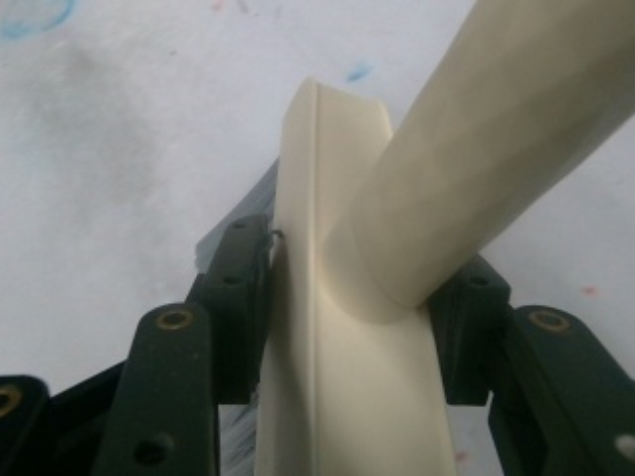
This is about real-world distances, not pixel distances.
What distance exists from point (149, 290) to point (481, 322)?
138mm

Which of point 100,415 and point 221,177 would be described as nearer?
point 100,415

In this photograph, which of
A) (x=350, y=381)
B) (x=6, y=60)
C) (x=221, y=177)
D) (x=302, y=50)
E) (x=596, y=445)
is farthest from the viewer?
(x=6, y=60)

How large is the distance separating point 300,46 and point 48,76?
0.14 metres

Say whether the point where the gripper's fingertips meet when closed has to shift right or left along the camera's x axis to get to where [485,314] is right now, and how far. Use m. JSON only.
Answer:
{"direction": "right", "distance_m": 0.025}

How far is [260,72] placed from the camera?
211 mm

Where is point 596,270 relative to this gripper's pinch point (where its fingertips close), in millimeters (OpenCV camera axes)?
(94, 5, 43)

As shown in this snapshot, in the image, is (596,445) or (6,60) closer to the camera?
(596,445)

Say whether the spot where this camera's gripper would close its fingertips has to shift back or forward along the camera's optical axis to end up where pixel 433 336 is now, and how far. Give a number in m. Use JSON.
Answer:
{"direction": "back", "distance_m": 0.029}

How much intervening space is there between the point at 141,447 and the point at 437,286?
56 millimetres

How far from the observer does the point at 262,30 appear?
0.728ft

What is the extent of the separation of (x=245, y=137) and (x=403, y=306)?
0.451 feet

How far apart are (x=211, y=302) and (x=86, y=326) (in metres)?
0.13

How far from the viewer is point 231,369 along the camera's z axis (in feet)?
0.25

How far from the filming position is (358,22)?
0.705 ft

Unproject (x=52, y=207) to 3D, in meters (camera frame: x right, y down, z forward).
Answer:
(-0.125, -0.014, 0.197)

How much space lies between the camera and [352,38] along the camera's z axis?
212mm

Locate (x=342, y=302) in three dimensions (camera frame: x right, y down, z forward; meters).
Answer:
(0.005, 0.012, 0.083)

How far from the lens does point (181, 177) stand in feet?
0.64

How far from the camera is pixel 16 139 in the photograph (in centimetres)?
21.7

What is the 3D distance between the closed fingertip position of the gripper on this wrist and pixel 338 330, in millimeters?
34

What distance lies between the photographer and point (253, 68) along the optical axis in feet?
0.70

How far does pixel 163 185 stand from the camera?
193mm

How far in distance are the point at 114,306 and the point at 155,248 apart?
0.03 metres

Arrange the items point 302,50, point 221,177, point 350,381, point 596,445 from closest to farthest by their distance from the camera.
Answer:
point 596,445
point 350,381
point 221,177
point 302,50

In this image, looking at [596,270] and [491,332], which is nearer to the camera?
[491,332]

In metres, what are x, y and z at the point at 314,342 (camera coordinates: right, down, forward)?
(-0.001, 0.019, 0.078)
